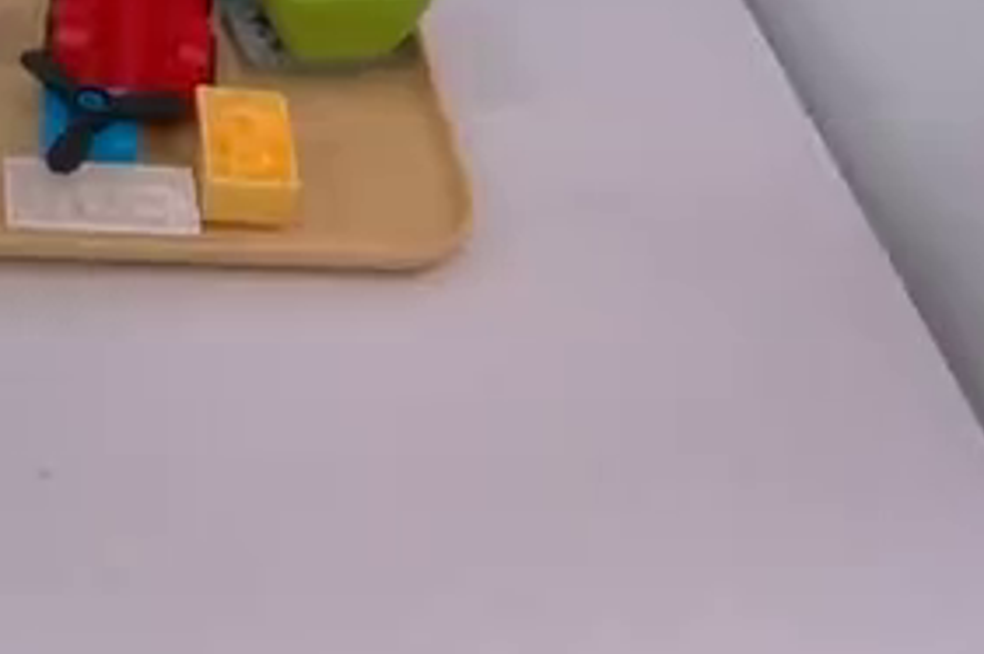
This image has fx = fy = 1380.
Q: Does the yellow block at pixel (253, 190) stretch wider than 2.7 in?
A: no
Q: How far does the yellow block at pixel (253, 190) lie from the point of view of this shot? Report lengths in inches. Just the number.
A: 18.4
